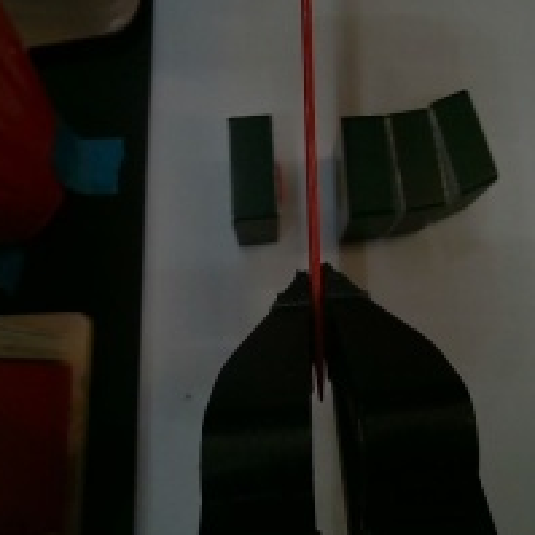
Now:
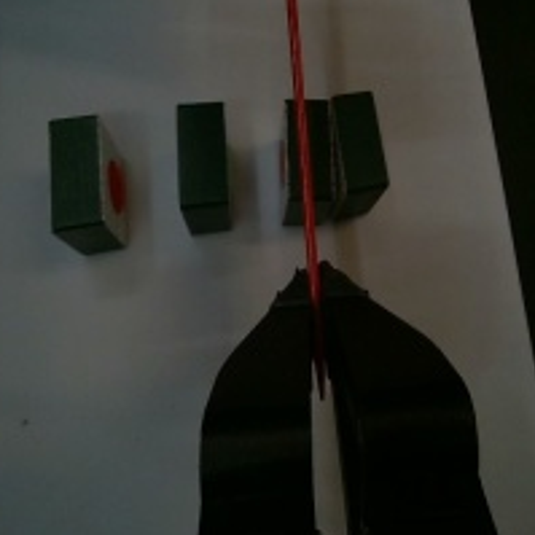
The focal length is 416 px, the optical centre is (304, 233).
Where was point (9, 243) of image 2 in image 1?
[171, 230]
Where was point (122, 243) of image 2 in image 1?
[277, 238]
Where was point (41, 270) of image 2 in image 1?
[200, 258]
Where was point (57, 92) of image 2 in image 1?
[214, 93]
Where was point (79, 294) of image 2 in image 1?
[234, 283]
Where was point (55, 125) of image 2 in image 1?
[233, 124]
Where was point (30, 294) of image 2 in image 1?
[190, 279]
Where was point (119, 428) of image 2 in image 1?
hidden
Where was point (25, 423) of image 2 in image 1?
[186, 399]
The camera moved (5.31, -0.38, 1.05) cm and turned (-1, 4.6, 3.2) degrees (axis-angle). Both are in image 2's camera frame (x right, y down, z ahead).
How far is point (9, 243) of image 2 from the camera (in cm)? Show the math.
Same point in image 1: (171, 230)
Lens distortion: small
Corrected for the turn = (171, 230) rotated by (1, -4.6, -3.2) degrees = (133, 231)
Disparity in x = 133 - 9 = 124 px
Pixels from centre = 133 - 304 = -171 px
Depth = (focal length * move right - pixels from centre * move ahead) / disparity = (416 * 5.31 - (-171) * 1.05) / 124 = (2208.96 - (-179.55)) / 124 = 2388.51 / 124 = 19.3 cm
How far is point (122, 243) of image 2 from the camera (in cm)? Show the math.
Same point in image 1: (277, 238)
Lens distortion: small
Corrected for the turn = (277, 238) rotated by (1, -4.6, -3.2) degrees = (243, 233)
Disparity in x = 243 - 122 = 121 px
Pixels from centre = 243 - 304 = -61 px
Depth = (focal length * move right - pixels from centre * move ahead) / disparity = (416 * 5.31 - (-61) * 1.05) / 121 = (2208.96 - (-64.05)) / 121 = 2273.01 / 121 = 18.8 cm
